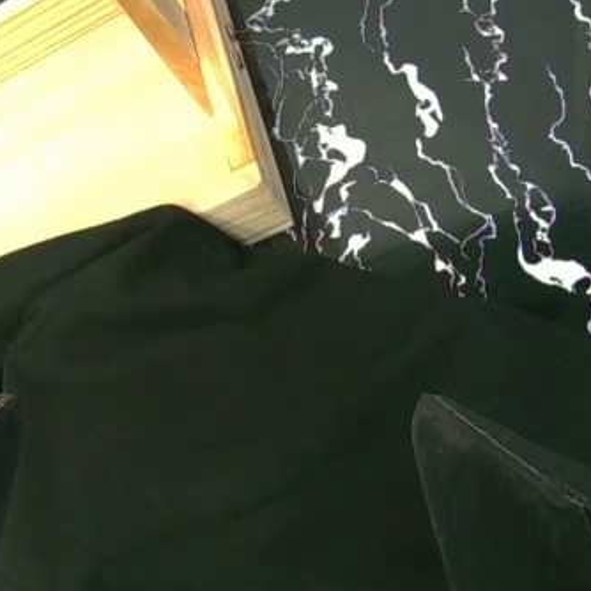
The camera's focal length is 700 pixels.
1. How far are the fingers' ends from the fabric at (218,560)? Tell me briefly.
20.3 centimetres, roughly.
